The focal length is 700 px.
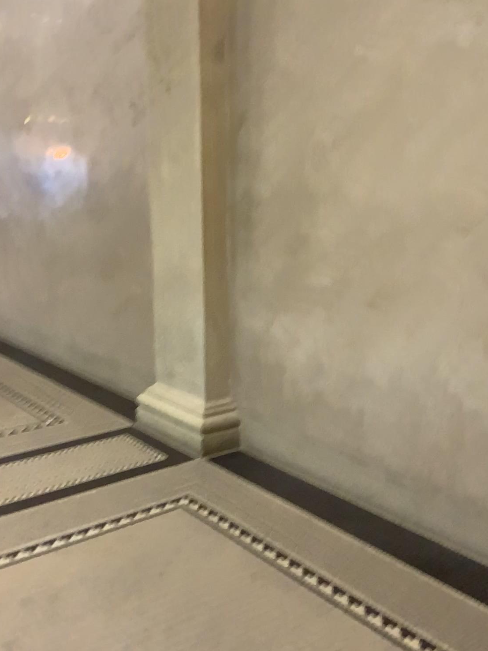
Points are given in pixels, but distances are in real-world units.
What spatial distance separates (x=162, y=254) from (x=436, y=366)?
5.90ft

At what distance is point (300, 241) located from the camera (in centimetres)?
343

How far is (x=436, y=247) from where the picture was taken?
2818mm

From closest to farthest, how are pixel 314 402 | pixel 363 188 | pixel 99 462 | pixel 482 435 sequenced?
pixel 482 435, pixel 363 188, pixel 314 402, pixel 99 462

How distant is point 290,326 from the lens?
11.7 ft

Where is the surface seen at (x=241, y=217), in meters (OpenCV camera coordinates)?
(-0.01, -0.57, 3.77)

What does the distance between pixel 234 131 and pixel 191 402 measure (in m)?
1.51

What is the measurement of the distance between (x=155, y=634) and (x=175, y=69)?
279 cm

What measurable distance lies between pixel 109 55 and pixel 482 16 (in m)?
2.79

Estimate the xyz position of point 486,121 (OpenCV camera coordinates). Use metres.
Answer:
(0.87, -0.73, 2.59)

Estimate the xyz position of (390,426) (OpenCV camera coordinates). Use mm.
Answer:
(647, 445, 3119)

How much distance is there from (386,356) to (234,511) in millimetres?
1015

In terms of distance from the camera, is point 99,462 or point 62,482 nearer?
point 62,482

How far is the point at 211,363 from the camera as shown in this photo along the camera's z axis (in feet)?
13.2

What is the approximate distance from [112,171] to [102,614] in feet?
10.3

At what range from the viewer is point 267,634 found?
7.73 ft

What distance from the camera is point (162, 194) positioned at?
13.0 feet

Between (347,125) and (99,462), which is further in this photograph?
(99,462)

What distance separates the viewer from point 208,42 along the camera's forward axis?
146 inches

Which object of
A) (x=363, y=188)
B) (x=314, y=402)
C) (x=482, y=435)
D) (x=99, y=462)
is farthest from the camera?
(x=99, y=462)

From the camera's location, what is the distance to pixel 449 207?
2.75 m

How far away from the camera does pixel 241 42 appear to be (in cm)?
359
